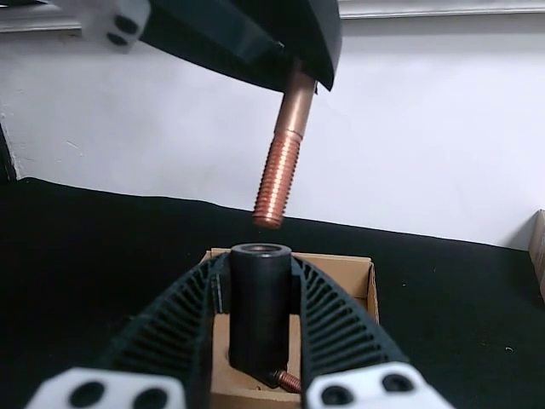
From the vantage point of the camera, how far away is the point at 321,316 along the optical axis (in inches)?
3.96

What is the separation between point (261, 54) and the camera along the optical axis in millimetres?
138

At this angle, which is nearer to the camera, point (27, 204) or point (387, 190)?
point (387, 190)

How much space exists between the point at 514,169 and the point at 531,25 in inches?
5.66

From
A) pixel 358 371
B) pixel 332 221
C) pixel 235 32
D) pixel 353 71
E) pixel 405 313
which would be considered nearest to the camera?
pixel 358 371

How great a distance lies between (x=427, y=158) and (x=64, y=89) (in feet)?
1.709

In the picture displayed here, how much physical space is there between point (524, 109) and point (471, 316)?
8.44 inches

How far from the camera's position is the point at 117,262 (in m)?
0.439

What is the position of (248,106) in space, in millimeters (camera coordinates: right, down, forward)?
(-43, -124, 486)

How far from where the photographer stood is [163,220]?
0.538 meters

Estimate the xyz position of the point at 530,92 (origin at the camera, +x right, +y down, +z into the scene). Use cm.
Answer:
(24.6, -11.1, 38.0)

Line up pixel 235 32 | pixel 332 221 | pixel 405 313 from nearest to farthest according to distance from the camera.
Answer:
pixel 235 32 → pixel 405 313 → pixel 332 221

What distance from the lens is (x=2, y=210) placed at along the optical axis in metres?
0.585

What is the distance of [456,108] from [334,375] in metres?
0.396

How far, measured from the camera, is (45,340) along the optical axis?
12.94 inches

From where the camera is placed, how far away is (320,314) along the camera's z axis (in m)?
0.101

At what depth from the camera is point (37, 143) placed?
636 millimetres

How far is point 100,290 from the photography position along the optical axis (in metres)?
0.392

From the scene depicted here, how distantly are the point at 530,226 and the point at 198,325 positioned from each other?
17.71 inches

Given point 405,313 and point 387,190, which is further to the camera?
point 387,190

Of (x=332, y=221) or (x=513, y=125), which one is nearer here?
(x=513, y=125)

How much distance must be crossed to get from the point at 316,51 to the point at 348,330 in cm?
8.2

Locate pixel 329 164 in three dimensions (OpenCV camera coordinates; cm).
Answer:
(5.9, -5.0, 48.2)
